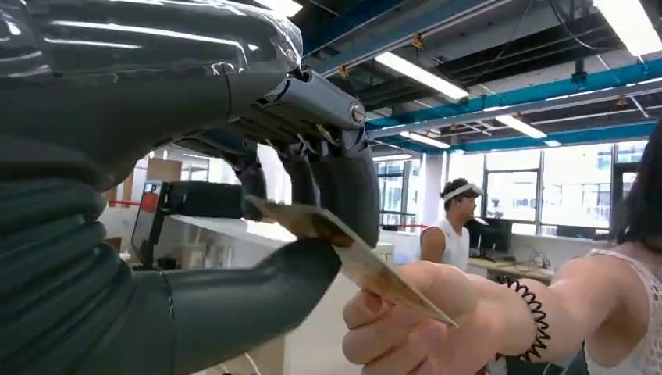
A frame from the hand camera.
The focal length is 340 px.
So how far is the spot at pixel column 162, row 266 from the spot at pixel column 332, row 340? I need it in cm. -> About 108.7 centimeters, straight-line.
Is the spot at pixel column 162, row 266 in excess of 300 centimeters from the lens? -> no
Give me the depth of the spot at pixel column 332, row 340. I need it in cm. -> It's 51.3 centimeters away.
